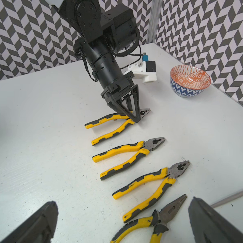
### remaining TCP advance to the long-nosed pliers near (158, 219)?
8.1 centimetres

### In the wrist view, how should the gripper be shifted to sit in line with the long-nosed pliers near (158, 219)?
7.3 centimetres right, 14.8 centimetres down

